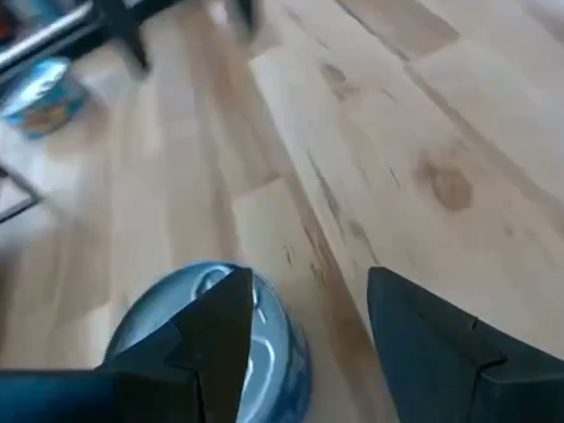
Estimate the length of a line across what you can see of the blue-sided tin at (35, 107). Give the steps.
True size ≈ 7.3 cm
Opposite edges: (17, 126), (70, 73)
Size in the image = √((70 − 17)² + (126 − 73)²) = 75 px
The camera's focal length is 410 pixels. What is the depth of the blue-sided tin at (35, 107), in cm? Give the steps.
Distance = focal length × true size / size in the image = 410 × 7.3 / 75 = 39.9 cm
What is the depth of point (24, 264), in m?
0.30
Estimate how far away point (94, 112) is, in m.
0.40
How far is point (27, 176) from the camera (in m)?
0.37
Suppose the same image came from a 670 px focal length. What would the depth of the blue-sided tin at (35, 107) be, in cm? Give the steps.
Distance = focal length × true size / size in the image = 670 × 7.3 / 75 = 65.2 cm
